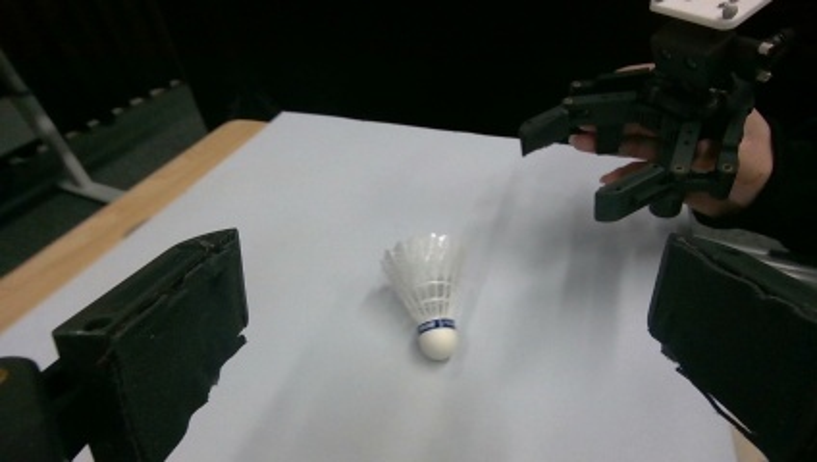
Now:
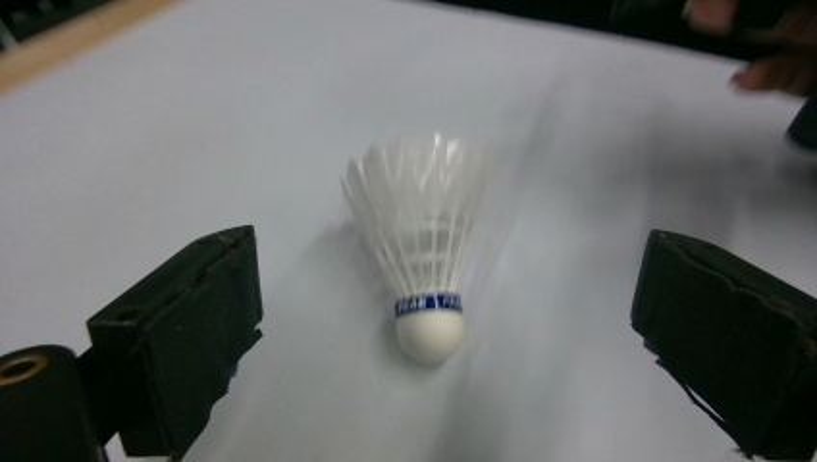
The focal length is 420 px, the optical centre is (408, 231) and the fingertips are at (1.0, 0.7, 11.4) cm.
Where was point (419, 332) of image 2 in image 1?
[431, 340]
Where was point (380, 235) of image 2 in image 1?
[406, 291]
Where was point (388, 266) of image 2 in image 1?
[411, 308]
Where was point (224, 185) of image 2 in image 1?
[304, 269]
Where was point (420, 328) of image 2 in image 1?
[432, 338]
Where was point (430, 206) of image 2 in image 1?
[432, 272]
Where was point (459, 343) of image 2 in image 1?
[456, 347]
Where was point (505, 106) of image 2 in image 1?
[478, 201]
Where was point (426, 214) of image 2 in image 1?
[430, 277]
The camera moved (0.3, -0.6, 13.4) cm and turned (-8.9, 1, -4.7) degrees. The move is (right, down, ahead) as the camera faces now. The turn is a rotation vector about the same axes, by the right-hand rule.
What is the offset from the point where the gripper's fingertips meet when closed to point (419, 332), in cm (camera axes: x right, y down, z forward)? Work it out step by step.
Match in image 1: (431, 340)
Lens distortion: small
Without the rotation = (431, 340) rotated by (8.9, -1, 4.7) degrees = (417, 274)
Disparity in y = 274 - 332 = -58 px
Pixels from centre = 274 - 231 = 43 px
Depth = (focal length · move down - pixels from centre · move ahead) / disparity = (420 · (-0.6) - 43 · 13.4) / (-58) = (-252 - 576.2) / (-58) = -828.2 / (-58) = 14.3 cm
Right of the camera = (x - centre x) · depth / focal length = (419 - 408) · 14.3 / 420 = 0.4 cm
Down from the camera = (y - centre y) · depth / focal length = (332 - 231) · 14.3 / 420 = 3.4 cm
From the fingertips = (right, down, depth) - fingertips = (0.4, 3.4, 14.3) - (1.0, 0.7, 11.4) = (-0.6, 2.7, 2.9) cm
Between the fingers? no
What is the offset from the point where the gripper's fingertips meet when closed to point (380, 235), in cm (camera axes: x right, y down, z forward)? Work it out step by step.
Match in image 1: (406, 291)
Lens distortion: small
Without the rotation = (406, 291) rotated by (8.9, -1, 4.7) degrees = (397, 225)
Disparity in x = 397 - 380 = 17 px
Pixels from centre = 397 - 408 = -11 px
Depth = (focal length · move right - pixels from centre · move ahead) / disparity = (420 · 0.3 - (-11) · 13.4) / 17 = (126 - (-147.4)) / 17 = 273.4 / 17 = 16.1 cm
Right of the camera = (x - centre x) · depth / focal length = (380 - 408) · 16.1 / 420 = -1.1 cm
Down from the camera = (y - centre y) · depth / focal length = (235 - 231) · 16.1 / 420 = 0.2 cm
From the fingertips = (right, down, depth) - fingertips = (-1.1, 0.2, 16.1) - (1.0, 0.7, 11.4) = (-2.1, -0.5, 4.7) cm
Between the fingers? no
